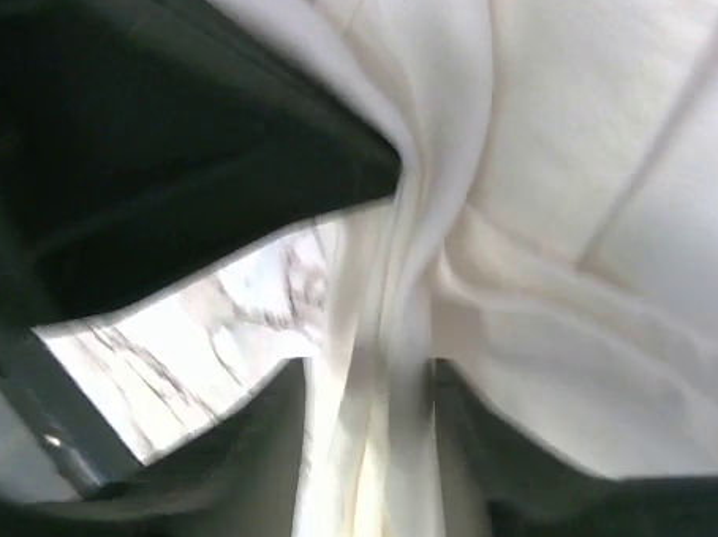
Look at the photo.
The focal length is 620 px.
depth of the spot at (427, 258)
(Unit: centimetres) ~14.8 centimetres
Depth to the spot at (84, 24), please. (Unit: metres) ~0.091 metres
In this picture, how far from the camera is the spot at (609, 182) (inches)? ~5.0 inches
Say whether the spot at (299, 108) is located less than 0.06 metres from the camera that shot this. no
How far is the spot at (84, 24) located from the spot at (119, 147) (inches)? ~0.9 inches
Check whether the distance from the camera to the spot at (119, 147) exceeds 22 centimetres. no
